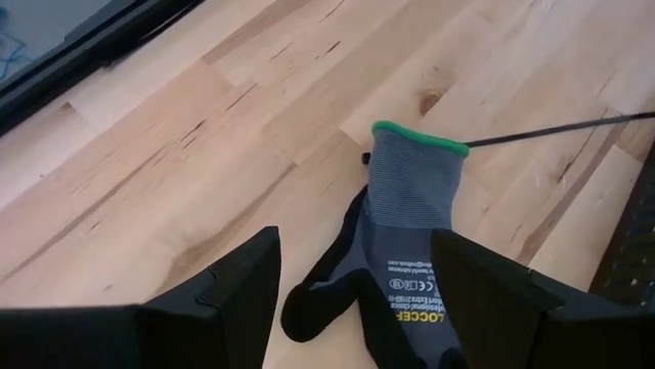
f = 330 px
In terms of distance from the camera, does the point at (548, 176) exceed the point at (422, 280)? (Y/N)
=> Y.
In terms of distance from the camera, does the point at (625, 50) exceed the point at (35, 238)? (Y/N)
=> Y.
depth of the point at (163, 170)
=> 25.2 centimeters.
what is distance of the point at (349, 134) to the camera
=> 26.8 centimeters.
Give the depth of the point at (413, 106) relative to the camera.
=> 27.8 centimeters.
